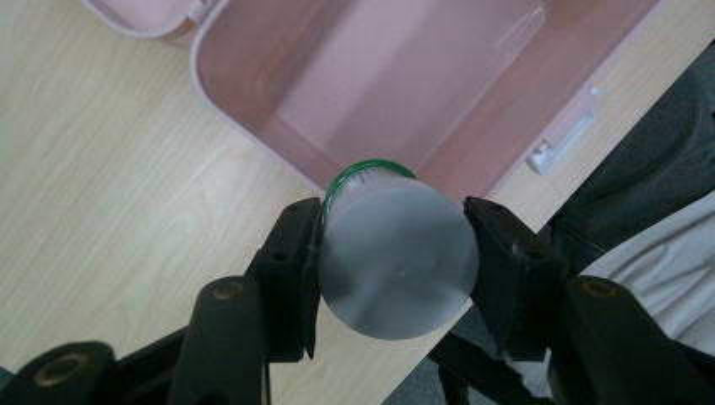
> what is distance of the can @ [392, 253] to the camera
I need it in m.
0.088
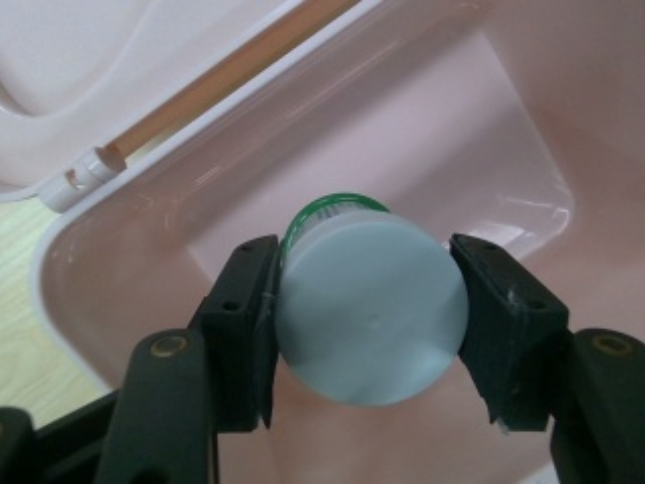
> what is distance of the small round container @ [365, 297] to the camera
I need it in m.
0.088
